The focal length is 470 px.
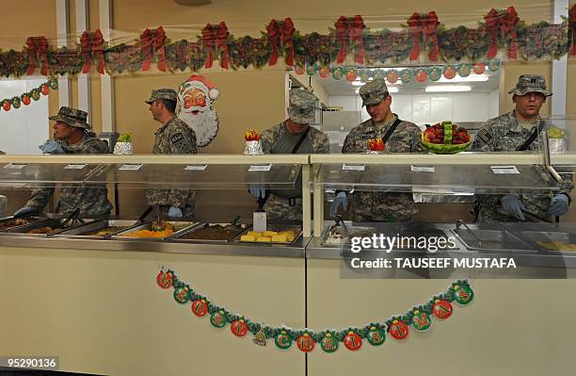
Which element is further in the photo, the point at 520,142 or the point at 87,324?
the point at 520,142

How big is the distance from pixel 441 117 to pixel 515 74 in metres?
0.61

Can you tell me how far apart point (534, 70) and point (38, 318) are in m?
3.60

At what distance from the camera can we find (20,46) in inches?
171

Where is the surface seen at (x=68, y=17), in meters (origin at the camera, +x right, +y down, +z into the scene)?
(-1.98, -1.54, 4.24)

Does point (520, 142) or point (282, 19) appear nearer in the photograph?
point (520, 142)

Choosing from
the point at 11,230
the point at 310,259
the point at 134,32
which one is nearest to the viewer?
the point at 310,259

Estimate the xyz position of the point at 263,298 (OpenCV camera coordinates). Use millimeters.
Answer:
(-116, 510, 2180)

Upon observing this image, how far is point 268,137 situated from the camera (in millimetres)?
3236

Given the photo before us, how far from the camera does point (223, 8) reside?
3.87 m

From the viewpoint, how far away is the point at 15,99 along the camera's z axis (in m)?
4.41

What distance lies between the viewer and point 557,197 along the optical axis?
8.34 ft

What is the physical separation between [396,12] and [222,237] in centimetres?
230

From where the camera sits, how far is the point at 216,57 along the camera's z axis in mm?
3895

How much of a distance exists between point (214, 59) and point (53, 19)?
164 cm

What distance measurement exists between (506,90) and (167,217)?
8.57 ft

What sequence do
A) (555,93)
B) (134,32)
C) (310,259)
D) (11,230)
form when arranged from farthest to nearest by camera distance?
(134,32)
(555,93)
(11,230)
(310,259)

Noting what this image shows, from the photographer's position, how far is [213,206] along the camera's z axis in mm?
4109

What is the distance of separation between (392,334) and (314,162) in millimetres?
851

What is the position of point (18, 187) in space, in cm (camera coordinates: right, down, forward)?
(-149, -1, 260)

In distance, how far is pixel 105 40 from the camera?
4.12m

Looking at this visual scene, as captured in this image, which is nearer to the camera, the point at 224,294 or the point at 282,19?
the point at 224,294

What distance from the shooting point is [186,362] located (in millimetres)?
2279
